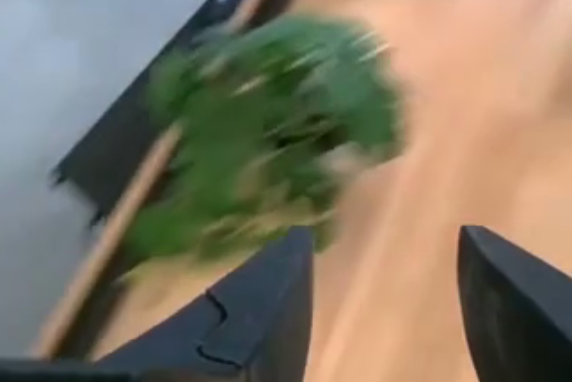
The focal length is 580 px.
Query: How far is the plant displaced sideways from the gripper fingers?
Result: 40 millimeters to the left
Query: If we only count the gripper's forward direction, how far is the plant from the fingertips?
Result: about 244 millimeters
